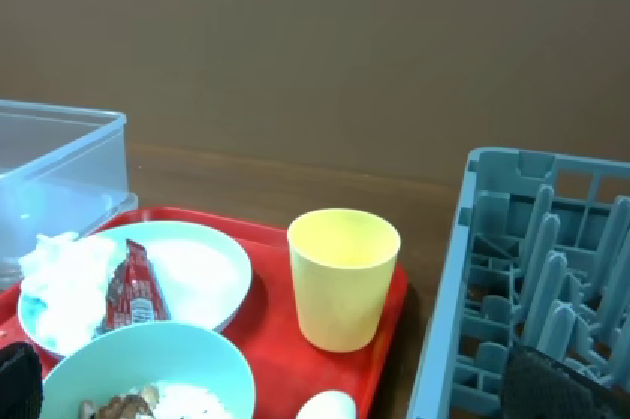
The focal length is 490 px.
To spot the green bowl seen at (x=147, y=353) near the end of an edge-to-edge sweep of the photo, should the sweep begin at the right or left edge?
right
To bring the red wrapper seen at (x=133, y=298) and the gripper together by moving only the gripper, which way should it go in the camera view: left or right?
left
